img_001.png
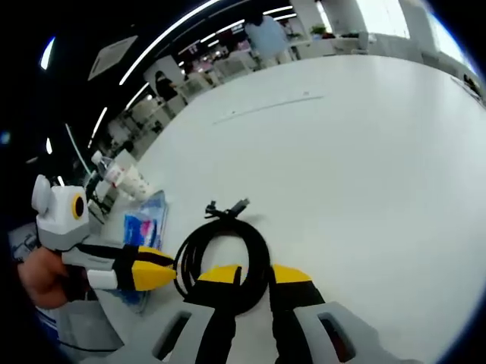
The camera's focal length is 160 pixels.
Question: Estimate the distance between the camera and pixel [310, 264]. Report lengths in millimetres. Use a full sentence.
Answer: From the look of it, pixel [310, 264] is 123mm from the camera.

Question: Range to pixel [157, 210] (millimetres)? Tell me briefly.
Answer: In this image, the depth of pixel [157, 210] is roughly 252mm.

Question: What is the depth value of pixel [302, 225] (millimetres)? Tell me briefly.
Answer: The picture puts pixel [302, 225] at a depth of 149mm.

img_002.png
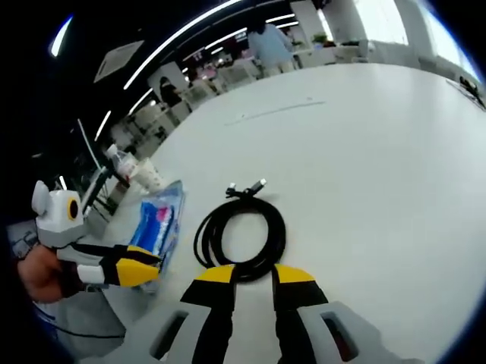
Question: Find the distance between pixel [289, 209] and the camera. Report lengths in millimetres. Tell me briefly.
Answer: In this image, the depth of pixel [289, 209] is roughly 184mm.

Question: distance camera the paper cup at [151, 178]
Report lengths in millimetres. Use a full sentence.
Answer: The estimated depth of the paper cup at [151, 178] from the camera is 332mm.

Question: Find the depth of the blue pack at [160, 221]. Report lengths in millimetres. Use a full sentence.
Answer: The blue pack at [160, 221] lies at roughly 253mm from the camera.

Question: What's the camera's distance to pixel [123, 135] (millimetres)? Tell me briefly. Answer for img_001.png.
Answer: The depth at pixel [123, 135] is 3311mm.

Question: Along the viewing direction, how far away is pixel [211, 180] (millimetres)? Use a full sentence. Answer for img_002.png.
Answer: The distance between the camera and pixel [211, 180] comes out to 291mm.

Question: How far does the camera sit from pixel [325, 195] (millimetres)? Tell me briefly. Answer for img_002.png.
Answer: Pixel [325, 195] sits 174mm from the camera.

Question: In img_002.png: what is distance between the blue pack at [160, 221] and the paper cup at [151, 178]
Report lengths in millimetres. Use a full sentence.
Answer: The segment joining the blue pack at [160, 221] and the paper cup at [151, 178] has a length of 136mm.

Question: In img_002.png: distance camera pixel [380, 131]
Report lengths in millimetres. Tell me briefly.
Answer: In camera coordinates, pixel [380, 131] has a depth of 192mm.

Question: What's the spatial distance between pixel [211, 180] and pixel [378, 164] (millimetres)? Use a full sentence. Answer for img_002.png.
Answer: The actual distance between pixel [211, 180] and pixel [378, 164] is close to 274mm.

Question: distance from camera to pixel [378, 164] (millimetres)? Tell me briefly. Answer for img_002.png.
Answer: Looking through the camera, pixel [378, 164] is about 162mm away.

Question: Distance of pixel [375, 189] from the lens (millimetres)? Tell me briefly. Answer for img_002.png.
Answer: The z-distance from the camera to pixel [375, 189] is 146mm.

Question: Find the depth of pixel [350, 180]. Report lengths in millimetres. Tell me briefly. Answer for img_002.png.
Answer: The estimated depth of pixel [350, 180] from the camera is 170mm.

